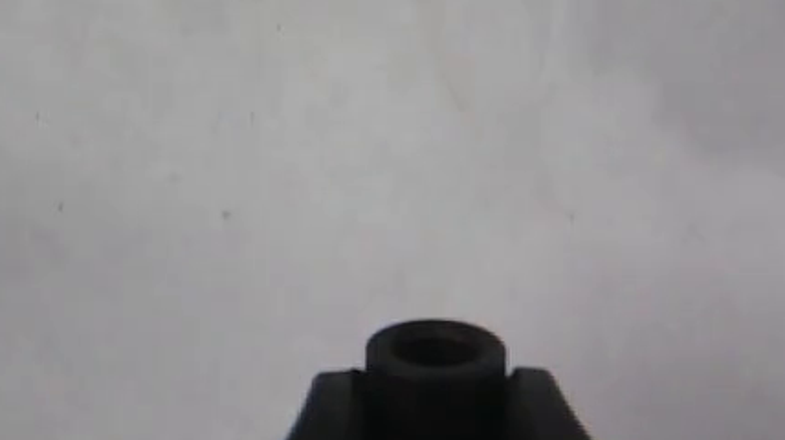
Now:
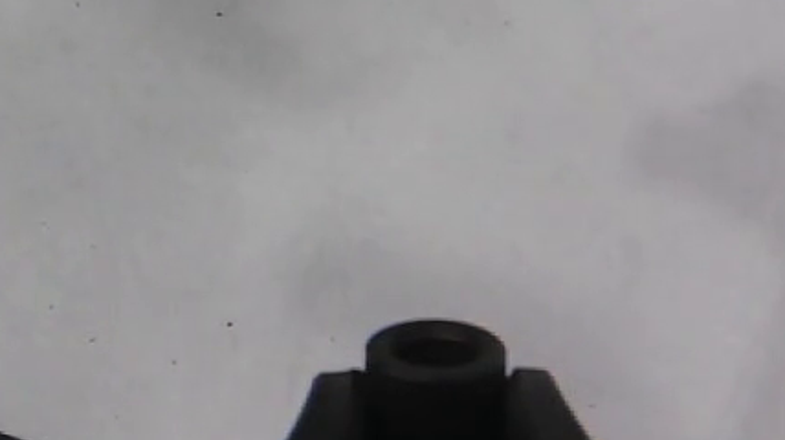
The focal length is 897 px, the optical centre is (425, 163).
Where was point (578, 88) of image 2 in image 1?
[671, 297]
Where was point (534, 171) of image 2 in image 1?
[622, 395]
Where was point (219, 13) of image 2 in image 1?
[226, 215]
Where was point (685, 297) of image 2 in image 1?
out of view
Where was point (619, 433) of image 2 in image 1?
out of view
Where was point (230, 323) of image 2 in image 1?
out of view
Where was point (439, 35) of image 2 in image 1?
[494, 235]
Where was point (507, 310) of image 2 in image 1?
out of view
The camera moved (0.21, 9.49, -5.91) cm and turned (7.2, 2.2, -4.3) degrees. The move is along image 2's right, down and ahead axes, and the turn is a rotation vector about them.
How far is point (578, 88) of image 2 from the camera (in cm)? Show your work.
In image 1: (671, 297)
Lens distortion: small
With the camera's turn undone = (671, 297) rotated by (-7.2, -2.2, 4.3) degrees = (626, 430)
Parallax in y = 430 - 88 = 342 px
Pixels from centre = 430 - 163 = 267 px
Depth = (focal length * move down - pixels from centre * move ahead) / parallax = (897 * 9.49 - 267 * (-5.91)) / 342 = (8512.53 - (-1577.97)) / 342 = 10090.5 / 342 = 29.5 cm
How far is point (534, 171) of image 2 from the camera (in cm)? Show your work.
In image 1: (622, 395)
Lens distortion: small
With the camera's turn undone = (622, 395) rotated by (-7.2, -2.2, 4.3) degrees = (571, 531)
Parallax in y = 531 - 171 = 360 px
Pixels from centre = 531 - 163 = 368 px
Depth = (focal length * move down - pixels from centre * move ahead) / parallax = (897 * 9.49 - 368 * (-5.91)) / 360 = (8512.53 - (-2174.88)) / 360 = 10687.41 / 360 = 29.7 cm
